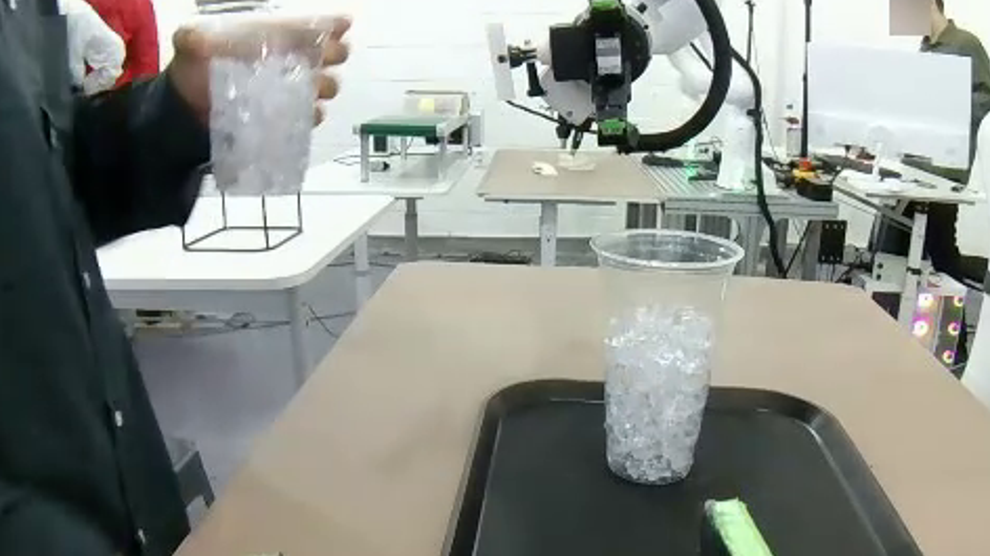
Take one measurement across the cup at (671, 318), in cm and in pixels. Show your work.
Real span ~ 15.8 cm
Edges: (666, 232), (683, 477)
Span in pixels = sqrt((683 - 666)**2 + (477 - 232)**2) = 246 px
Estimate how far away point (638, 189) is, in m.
2.270
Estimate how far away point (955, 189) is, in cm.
221.2
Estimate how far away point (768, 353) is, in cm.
67.1
